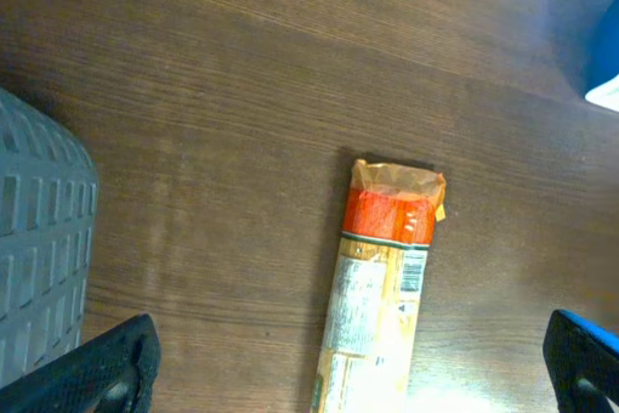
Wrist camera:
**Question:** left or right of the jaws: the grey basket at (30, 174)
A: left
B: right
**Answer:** A: left

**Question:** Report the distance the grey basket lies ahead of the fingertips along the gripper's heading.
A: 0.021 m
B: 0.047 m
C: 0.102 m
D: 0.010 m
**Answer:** C: 0.102 m

